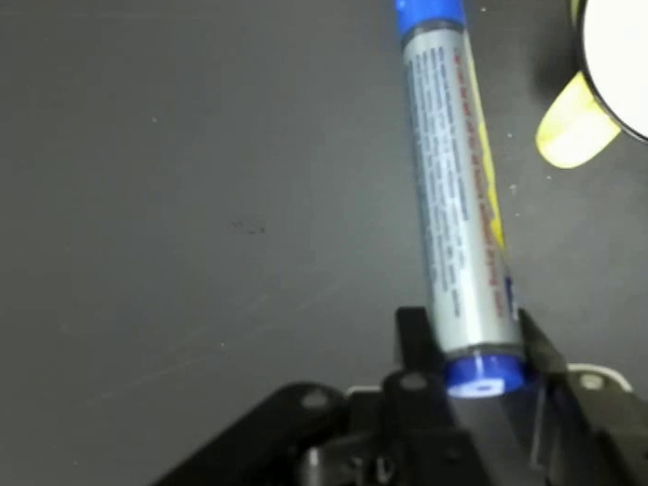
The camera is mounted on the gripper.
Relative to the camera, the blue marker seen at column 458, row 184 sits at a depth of 0.161 m.
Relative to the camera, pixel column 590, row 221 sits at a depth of 0.352 m.
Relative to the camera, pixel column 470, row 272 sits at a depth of 0.151 m.
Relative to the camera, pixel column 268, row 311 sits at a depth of 0.420 m.
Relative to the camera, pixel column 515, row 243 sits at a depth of 0.366 m.
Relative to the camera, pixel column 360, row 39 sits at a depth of 0.337 m.
